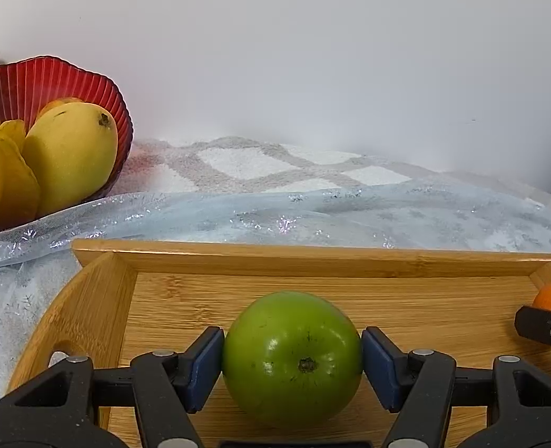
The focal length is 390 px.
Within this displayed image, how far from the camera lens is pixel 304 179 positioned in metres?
0.41

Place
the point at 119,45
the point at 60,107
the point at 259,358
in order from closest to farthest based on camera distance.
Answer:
the point at 259,358 → the point at 60,107 → the point at 119,45

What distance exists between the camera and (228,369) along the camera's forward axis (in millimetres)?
131

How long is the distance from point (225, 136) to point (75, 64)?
9.15 inches

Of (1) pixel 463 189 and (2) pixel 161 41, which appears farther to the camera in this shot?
(2) pixel 161 41

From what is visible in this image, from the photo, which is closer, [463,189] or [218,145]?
[463,189]

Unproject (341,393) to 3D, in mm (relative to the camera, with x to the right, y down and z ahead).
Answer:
(22, 58, 124)

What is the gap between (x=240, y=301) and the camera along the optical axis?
22.4cm

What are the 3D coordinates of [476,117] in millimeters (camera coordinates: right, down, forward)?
(303, -165, 527)

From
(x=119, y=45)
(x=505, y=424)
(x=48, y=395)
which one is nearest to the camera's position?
(x=505, y=424)

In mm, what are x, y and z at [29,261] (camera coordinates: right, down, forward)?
(-170, 24, 233)

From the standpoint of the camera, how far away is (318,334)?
0.416 ft

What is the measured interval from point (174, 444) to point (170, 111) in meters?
0.49

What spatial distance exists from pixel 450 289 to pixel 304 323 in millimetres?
166

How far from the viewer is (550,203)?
50.3 centimetres

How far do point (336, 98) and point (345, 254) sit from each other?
12.57 inches

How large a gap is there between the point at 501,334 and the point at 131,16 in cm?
51.0

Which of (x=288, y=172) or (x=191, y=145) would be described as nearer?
(x=288, y=172)

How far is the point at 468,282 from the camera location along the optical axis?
25.9 cm

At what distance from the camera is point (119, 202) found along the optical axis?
10.69 inches

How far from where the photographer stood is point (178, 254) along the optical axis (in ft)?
0.76

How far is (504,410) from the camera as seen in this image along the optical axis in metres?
0.06

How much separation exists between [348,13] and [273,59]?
0.376 ft
